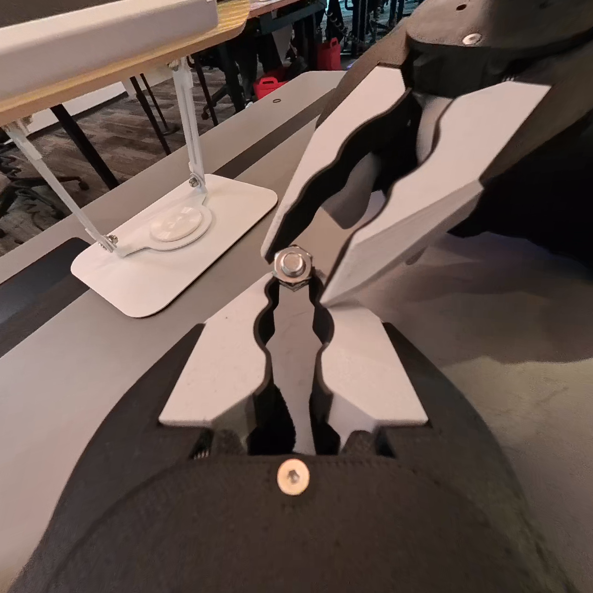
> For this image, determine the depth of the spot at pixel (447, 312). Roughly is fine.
That's 20 cm.
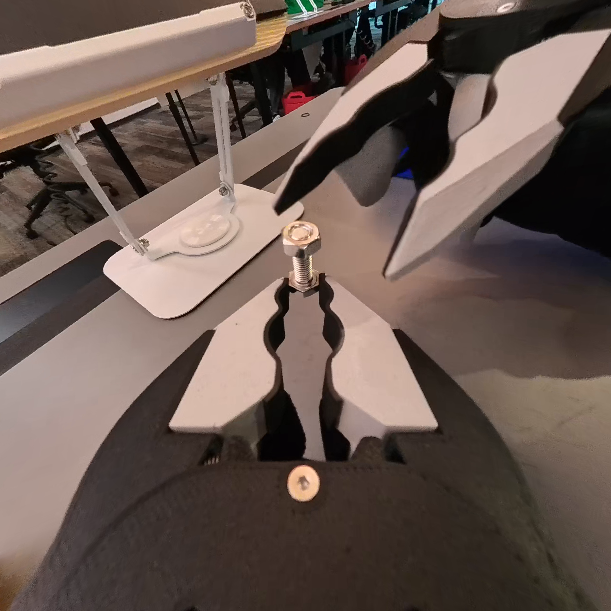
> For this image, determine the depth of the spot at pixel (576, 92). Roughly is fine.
That's 8 cm.
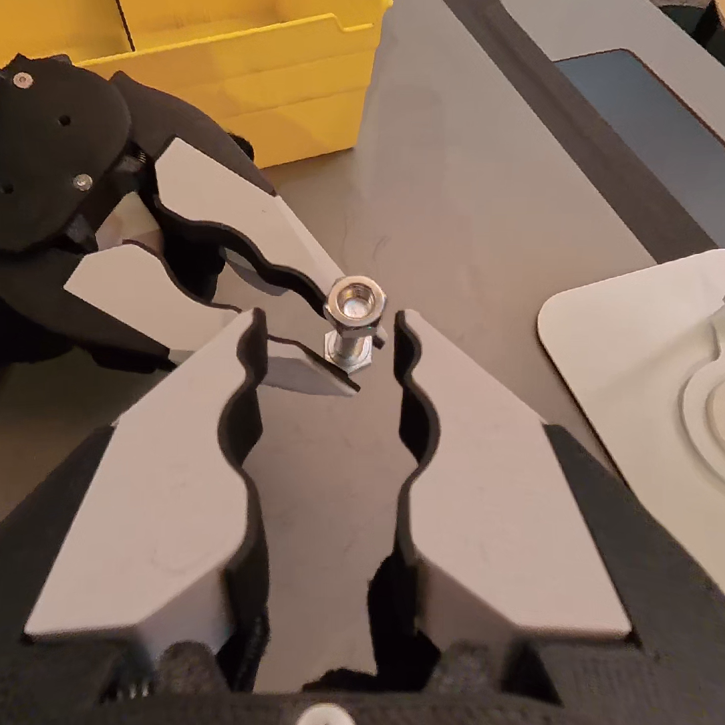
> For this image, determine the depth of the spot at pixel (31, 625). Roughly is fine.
That's 6 cm.
